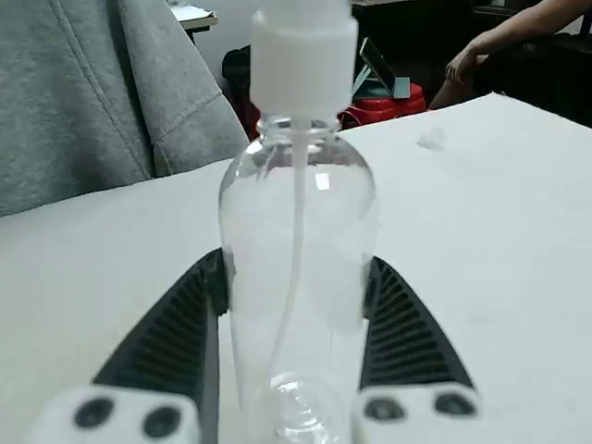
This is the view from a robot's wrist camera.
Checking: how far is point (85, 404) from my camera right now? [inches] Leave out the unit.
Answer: 2.9
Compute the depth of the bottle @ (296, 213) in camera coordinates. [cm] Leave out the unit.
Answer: 10.8
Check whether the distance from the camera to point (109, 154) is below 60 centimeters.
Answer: Yep
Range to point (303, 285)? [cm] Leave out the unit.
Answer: 11.7
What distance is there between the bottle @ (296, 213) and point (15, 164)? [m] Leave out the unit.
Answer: 0.293
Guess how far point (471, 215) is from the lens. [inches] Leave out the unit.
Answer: 12.1
